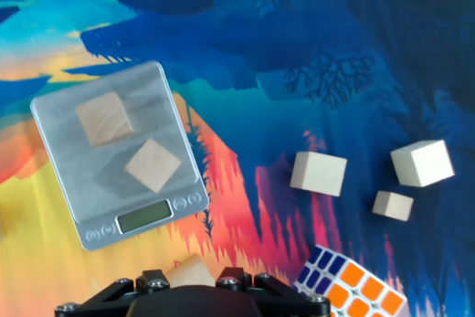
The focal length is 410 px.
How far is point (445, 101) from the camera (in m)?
0.363
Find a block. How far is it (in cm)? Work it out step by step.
Pixel: (422, 163)
Edges: (415, 142), (429, 184)
Size in pixels = sqrt((429 - 415)^2 + (184 - 142)^2) = 44 px
Physical size ≈ 3.6 cm
Depth = focal length * physical size / size in pixels = 410 * 3.6 / 44 = 33.5 cm
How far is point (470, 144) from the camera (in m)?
0.365
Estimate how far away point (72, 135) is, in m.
0.319
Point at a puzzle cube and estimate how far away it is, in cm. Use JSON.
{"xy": [367, 302], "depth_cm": 30.1}
